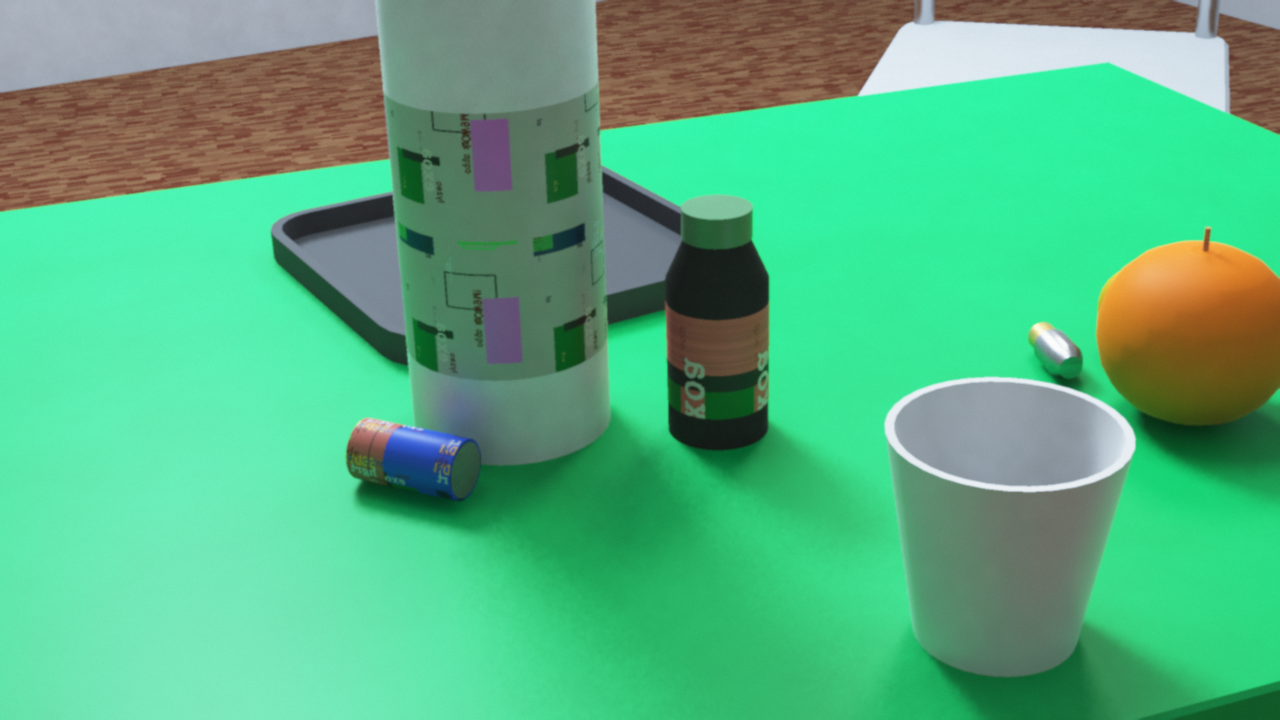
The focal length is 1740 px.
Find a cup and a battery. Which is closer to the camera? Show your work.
Cup: at (1000, 542), depth ≈ 56.1 cm
Battery: at (413, 459), depth ≈ 70.4 cm
Compare the depths: 56.1 < 70.4
Closer: cup
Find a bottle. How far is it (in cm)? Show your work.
Pixel: (717, 328)
Opposite edges: (717, 195), (717, 449)
Apparent size = 449 - 195 = 254 px
Actual size ≈ 10.9 cm
Distance = focal length * actual size / apparent size = 1740 * 10.9 / 254 = 74.7 cm
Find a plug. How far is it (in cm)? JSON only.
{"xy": [1056, 351], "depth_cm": 79.3}
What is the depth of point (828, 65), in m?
3.94
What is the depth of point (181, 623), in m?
0.64
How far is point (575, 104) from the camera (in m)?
0.69
